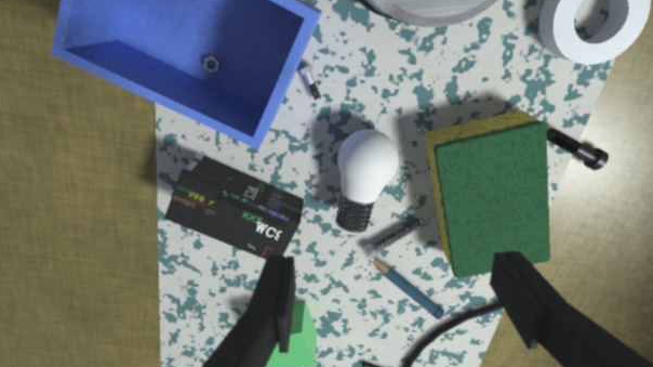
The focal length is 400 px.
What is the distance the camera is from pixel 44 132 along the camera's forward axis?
0.302 m

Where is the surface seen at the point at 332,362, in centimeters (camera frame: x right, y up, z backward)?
(0.6, -17.6, -39.2)

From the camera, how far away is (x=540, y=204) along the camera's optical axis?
0.278m

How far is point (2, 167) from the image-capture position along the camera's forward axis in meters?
0.315

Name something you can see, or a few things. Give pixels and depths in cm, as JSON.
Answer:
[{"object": "pencil", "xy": [409, 289], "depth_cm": 34.1}, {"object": "nut", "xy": [209, 67], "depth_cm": 27.3}, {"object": "bulb", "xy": [363, 177], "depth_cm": 26.5}, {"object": "box", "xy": [235, 208], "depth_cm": 28.0}, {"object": "bolt", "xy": [309, 80], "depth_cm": 27.4}, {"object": "sponge", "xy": [491, 191], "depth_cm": 27.4}]

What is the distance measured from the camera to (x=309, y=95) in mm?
286

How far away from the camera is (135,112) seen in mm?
294

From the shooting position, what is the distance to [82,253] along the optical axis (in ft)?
1.137

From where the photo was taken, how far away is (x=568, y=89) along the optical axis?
0.280 metres

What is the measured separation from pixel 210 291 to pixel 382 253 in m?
0.158

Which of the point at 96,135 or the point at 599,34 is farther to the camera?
the point at 96,135

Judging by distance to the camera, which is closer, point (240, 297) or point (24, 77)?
point (24, 77)

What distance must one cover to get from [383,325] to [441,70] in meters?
0.232

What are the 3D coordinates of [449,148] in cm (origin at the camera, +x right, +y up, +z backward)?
(8.1, 2.3, -26.3)

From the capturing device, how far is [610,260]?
1.106ft

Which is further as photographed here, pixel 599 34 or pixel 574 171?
pixel 574 171

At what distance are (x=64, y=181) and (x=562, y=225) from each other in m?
0.402

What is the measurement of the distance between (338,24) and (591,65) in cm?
17.5
